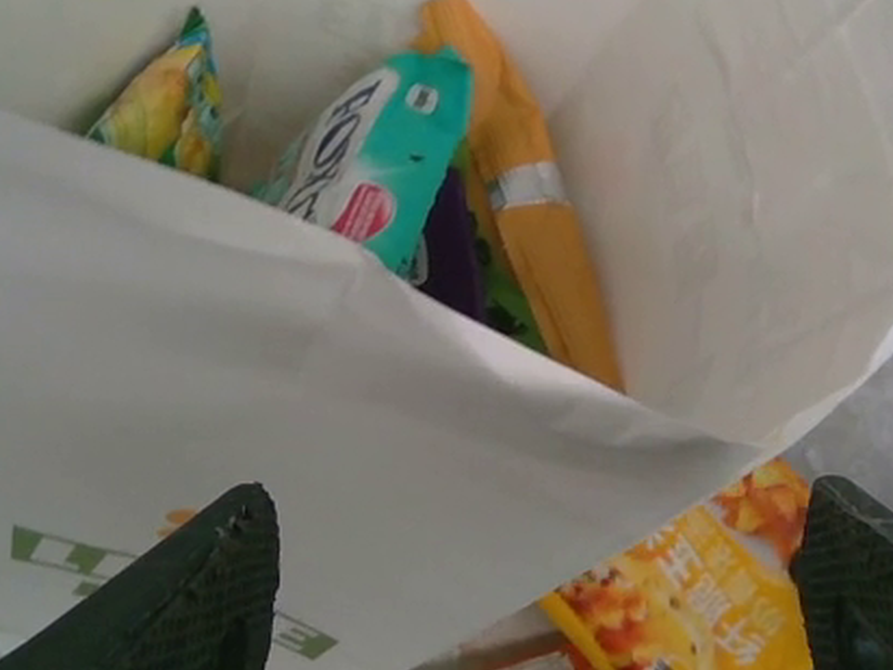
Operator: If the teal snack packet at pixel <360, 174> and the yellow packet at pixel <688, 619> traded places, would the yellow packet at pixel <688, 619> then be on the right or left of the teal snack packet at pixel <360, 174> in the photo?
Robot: left
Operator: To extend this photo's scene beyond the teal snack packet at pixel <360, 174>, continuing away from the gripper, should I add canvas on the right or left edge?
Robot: left
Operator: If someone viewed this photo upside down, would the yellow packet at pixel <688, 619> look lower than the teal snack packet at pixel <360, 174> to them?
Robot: no
